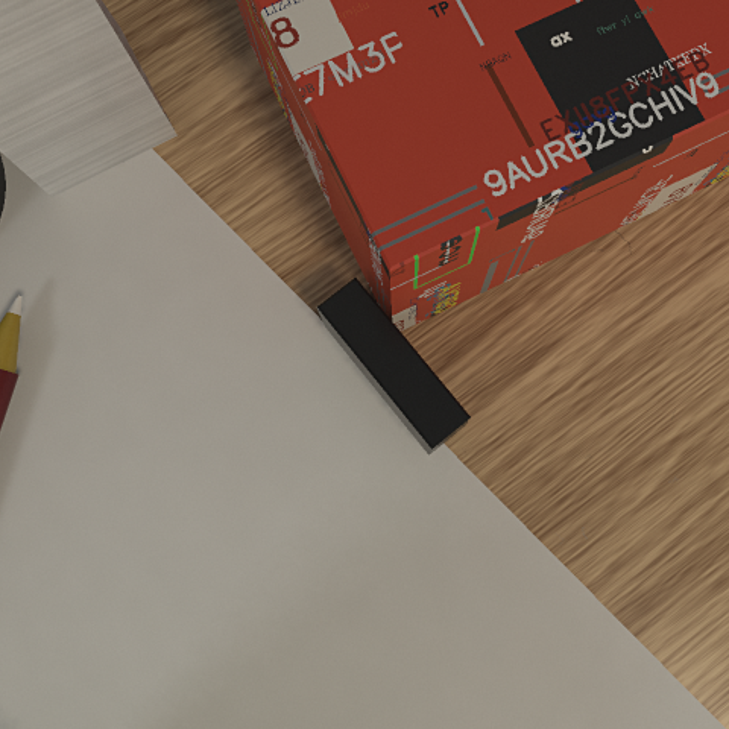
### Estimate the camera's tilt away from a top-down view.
10°

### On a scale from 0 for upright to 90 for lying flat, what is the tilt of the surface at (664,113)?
90°

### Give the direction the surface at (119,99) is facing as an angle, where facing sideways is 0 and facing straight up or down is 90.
0°

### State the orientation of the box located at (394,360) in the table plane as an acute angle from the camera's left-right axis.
52°

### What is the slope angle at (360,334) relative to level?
0°

